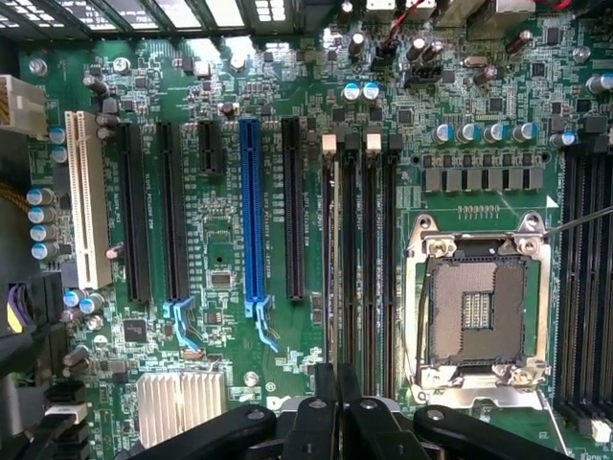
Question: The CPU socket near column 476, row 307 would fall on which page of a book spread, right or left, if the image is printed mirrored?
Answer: left

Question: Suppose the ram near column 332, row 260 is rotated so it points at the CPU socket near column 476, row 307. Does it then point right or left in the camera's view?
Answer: right

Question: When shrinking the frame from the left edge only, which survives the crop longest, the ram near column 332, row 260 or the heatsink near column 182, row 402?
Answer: the ram

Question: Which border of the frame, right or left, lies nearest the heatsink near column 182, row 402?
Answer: left

